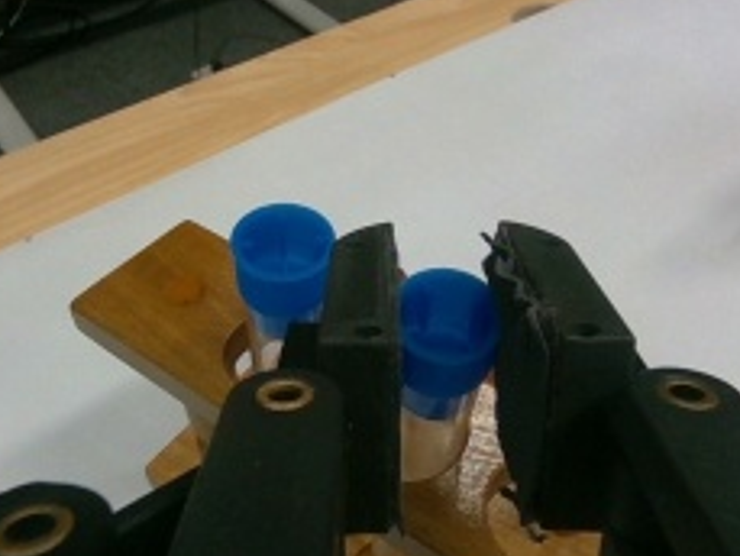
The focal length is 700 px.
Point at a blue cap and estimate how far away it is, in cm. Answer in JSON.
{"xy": [279, 237], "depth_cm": 9.9}
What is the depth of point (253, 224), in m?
0.10
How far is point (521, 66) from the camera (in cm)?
39.0
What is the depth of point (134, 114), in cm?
39.2
